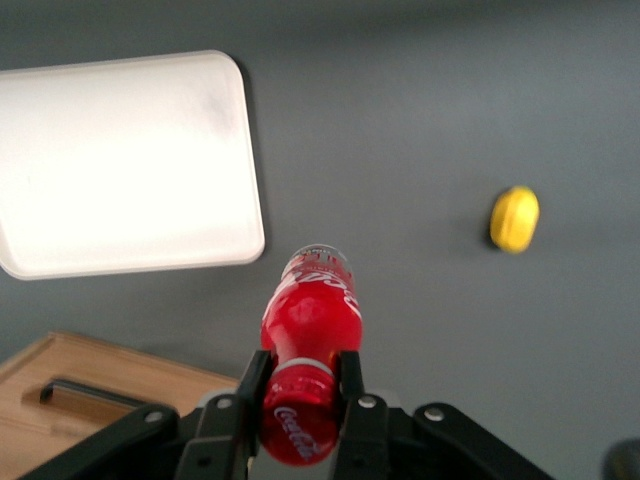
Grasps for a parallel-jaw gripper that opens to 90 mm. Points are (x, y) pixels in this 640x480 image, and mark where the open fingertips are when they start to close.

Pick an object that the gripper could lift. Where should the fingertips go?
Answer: [[485, 243], [536, 193]]

